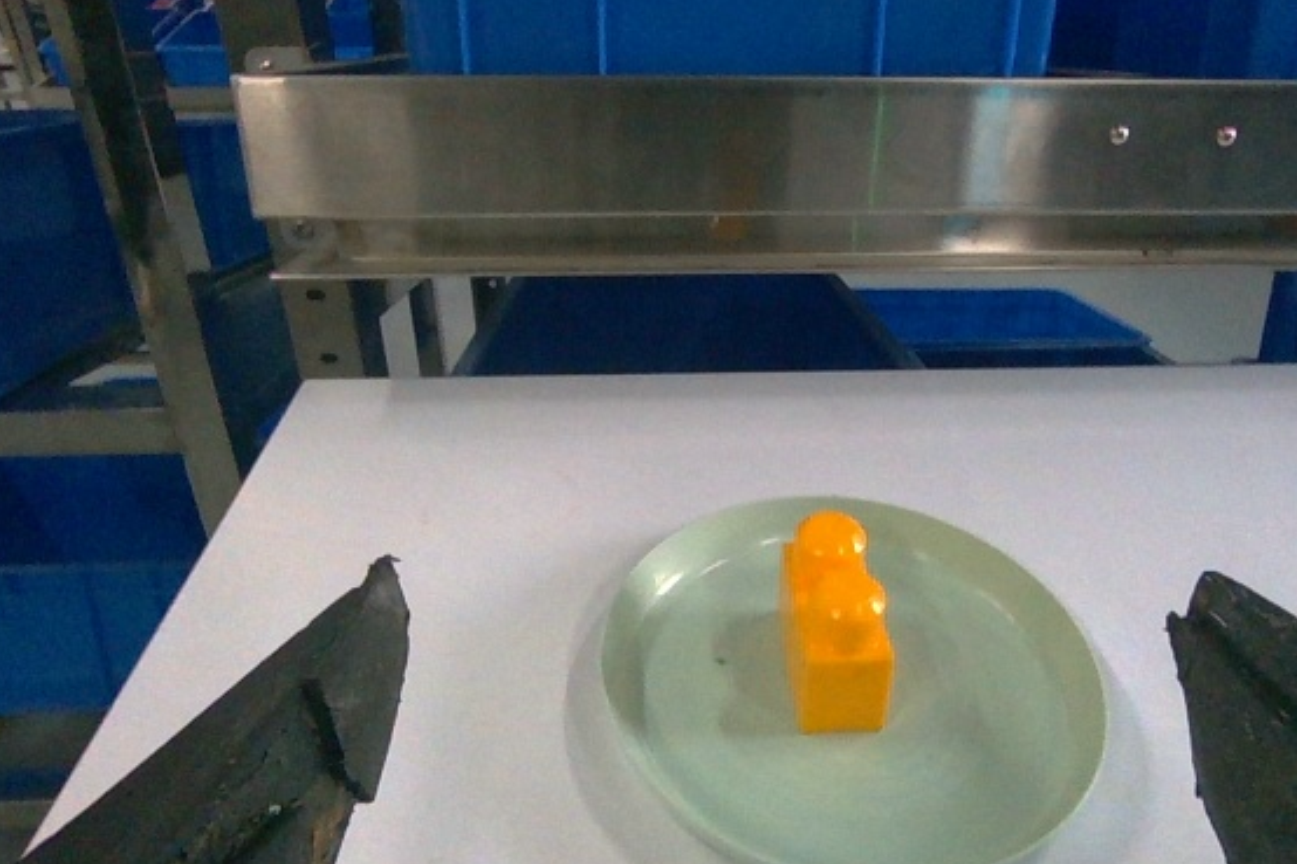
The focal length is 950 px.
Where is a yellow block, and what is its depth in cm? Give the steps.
Location: (836, 619)
Opposite edges: (829, 511), (845, 733)
Span in the image = sqrt((845 - 829)^2 + (733 - 511)^2) = 223 px
True span ≈ 7.7 cm
Distance = focal length * true span / span in the image = 950 * 7.7 / 223 = 32.8 cm
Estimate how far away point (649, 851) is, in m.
0.295
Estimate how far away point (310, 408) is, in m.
0.533
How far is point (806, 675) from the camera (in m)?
0.319
